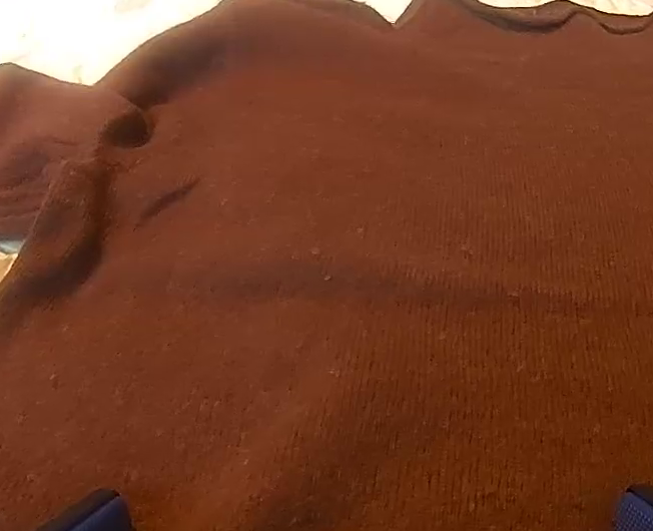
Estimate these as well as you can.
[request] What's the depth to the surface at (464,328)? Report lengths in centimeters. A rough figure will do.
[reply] Close to 18 cm.
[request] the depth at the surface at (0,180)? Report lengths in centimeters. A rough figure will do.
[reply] It's 24 cm away.
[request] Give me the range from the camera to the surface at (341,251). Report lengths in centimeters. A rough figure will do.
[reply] That's 21 cm.
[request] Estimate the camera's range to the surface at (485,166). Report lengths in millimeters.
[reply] Roughly 248 mm.
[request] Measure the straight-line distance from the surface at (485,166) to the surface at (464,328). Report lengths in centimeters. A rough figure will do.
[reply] Around 8 cm, point to point.
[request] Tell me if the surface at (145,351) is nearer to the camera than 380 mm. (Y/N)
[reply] Y
